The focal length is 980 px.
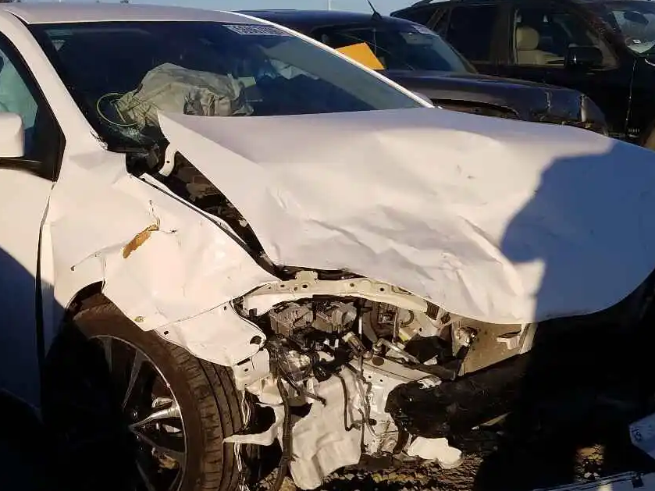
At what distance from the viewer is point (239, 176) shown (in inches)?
111

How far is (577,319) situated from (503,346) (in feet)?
0.79

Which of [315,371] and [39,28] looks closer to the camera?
[315,371]

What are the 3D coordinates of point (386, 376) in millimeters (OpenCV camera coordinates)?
(170, 378, 2848)

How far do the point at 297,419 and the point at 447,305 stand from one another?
0.61m

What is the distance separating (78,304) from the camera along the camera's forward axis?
3.15 meters

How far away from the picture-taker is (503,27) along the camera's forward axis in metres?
9.36

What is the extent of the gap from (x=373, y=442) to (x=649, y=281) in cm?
108

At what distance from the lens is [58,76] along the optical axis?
11.3 feet

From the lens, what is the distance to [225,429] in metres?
2.84

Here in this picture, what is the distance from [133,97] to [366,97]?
1.09m

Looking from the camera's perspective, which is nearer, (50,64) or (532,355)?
(532,355)

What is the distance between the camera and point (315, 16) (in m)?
8.47

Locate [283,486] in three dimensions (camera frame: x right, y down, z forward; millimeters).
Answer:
(-157, 871, 3523)

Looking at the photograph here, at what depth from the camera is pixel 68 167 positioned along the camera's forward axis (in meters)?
3.20

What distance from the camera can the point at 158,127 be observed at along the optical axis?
345cm

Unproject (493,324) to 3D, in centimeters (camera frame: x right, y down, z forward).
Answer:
(47, 23, 285)

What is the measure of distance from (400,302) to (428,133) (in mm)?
653

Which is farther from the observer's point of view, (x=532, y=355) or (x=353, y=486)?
(x=353, y=486)

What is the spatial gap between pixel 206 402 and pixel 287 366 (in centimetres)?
26

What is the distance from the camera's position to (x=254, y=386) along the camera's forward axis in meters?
2.86
